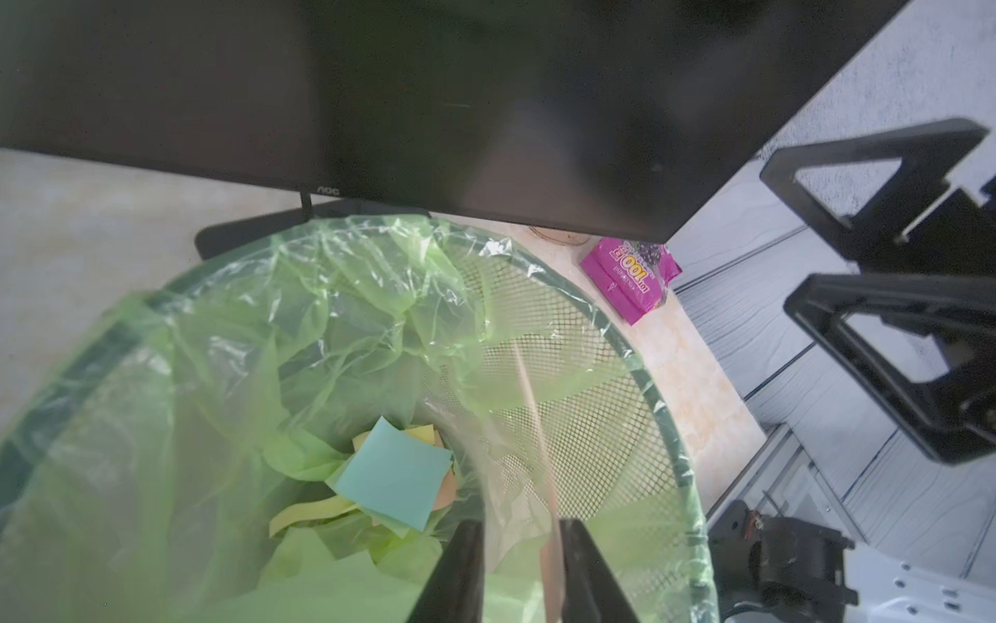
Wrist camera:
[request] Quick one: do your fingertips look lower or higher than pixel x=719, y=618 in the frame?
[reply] In the frame, the fingertips appear higher than pixel x=719, y=618.
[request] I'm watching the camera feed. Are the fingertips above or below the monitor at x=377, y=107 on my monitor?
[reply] In the camera image, the fingertips are below the monitor at x=377, y=107.
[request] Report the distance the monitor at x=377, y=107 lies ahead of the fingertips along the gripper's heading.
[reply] That'd be 16.3cm.
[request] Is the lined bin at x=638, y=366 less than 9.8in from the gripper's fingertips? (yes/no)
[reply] yes
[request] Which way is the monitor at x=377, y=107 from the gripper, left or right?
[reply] Confirmed: left.
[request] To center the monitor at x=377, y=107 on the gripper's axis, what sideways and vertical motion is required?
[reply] It's 7.2cm to the left and 10.1cm up in the gripper's frame.
